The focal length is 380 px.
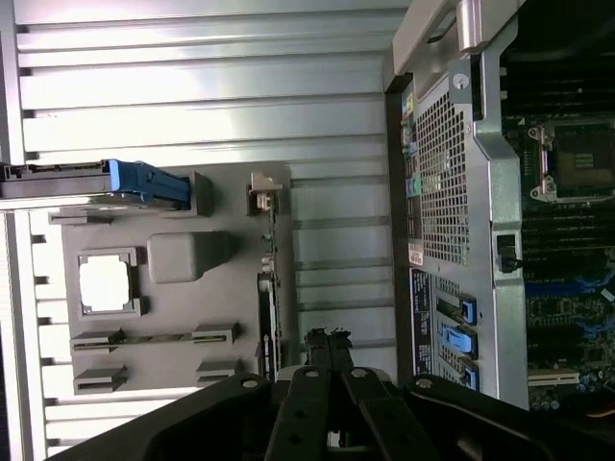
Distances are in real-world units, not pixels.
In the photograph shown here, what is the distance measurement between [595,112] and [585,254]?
0.130 metres

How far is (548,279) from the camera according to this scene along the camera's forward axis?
347mm

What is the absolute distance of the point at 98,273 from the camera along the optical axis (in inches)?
13.40

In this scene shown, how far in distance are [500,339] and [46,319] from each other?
39.7 cm

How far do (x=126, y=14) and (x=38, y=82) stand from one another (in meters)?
0.106

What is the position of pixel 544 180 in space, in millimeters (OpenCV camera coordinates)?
(217, -50, 342)

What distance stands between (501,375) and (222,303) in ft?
0.798

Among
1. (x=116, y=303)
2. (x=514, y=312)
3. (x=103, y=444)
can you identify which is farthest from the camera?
(x=116, y=303)

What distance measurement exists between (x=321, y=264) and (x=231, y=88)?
18.8 centimetres

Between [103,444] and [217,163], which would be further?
[217,163]

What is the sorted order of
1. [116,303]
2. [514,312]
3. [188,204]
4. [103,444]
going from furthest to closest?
[116,303] → [188,204] → [514,312] → [103,444]

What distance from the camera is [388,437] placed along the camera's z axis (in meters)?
0.075

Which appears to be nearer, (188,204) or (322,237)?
(188,204)

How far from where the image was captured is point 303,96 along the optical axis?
0.359m

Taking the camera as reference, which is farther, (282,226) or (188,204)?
(282,226)

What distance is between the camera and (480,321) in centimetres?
21.3

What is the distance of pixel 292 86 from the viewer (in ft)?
1.175

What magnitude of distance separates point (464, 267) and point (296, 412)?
178 mm

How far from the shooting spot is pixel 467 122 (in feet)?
0.707

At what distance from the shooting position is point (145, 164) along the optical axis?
22.9 cm

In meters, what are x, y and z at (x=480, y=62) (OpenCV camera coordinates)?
(0.098, -0.097, 0.210)

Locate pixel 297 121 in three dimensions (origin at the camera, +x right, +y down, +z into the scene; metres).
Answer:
(-0.009, -0.108, 0.359)

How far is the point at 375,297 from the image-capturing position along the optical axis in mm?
364
